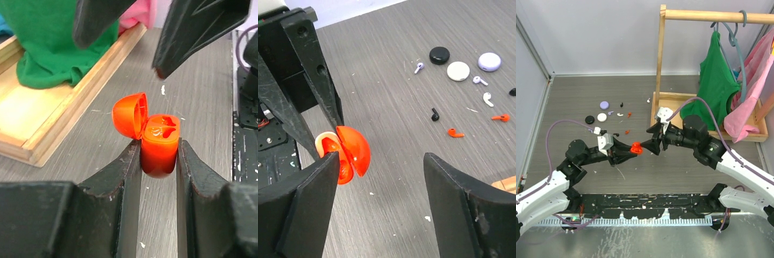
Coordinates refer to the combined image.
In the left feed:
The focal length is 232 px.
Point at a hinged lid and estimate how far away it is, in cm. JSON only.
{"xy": [129, 113], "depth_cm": 12.0}
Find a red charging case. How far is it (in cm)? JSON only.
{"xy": [160, 145], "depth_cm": 11.8}
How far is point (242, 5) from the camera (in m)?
0.148
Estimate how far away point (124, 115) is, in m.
0.121
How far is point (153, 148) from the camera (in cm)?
12.0
